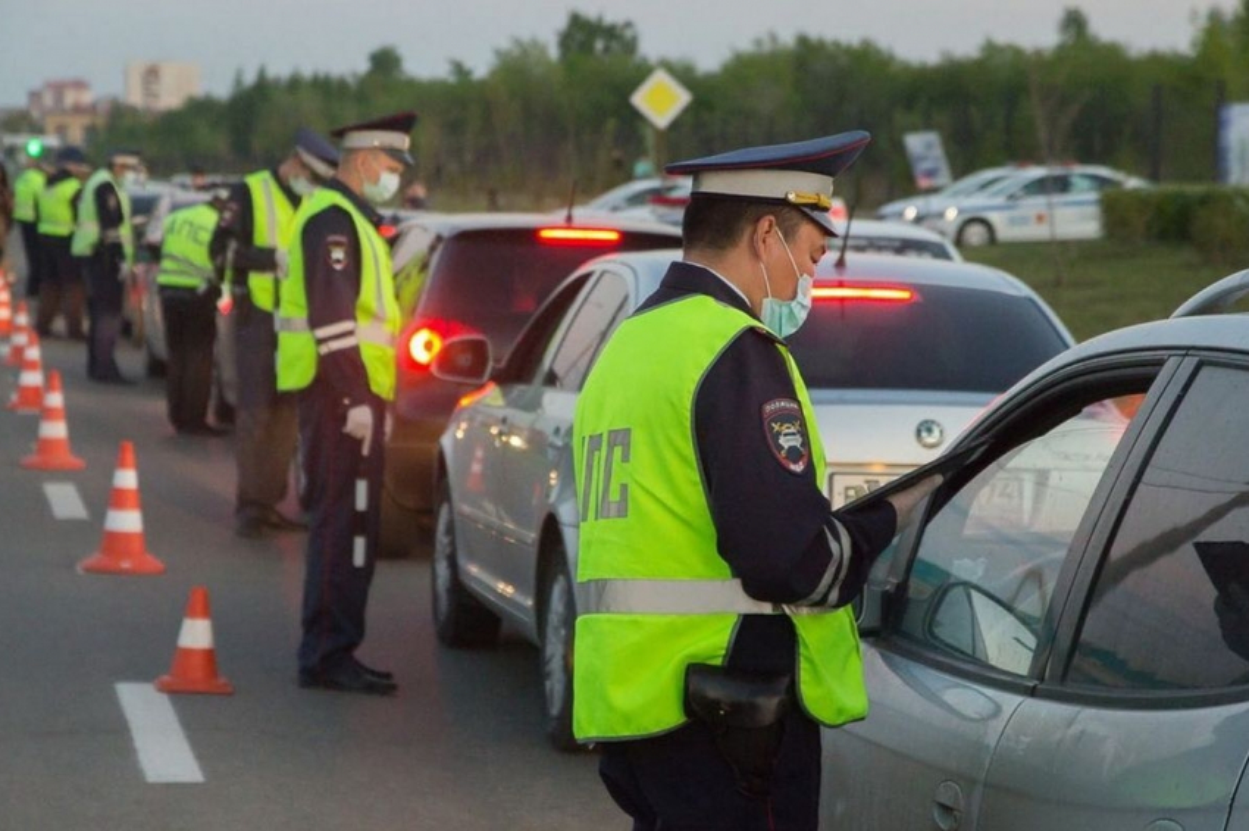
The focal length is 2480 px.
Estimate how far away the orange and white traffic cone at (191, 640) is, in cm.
864.8
